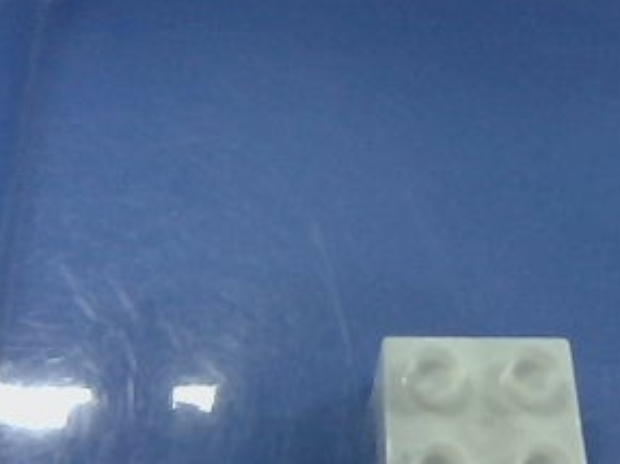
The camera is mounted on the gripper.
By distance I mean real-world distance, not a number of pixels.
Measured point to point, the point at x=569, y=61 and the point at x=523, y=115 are 2.0 cm apart.
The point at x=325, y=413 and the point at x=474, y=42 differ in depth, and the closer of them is the point at x=325, y=413.
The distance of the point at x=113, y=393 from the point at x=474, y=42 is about 11.2 cm.
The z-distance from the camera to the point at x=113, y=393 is 18.3 cm.
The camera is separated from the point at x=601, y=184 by 21.0 cm.
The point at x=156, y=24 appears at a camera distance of 22.8 cm.
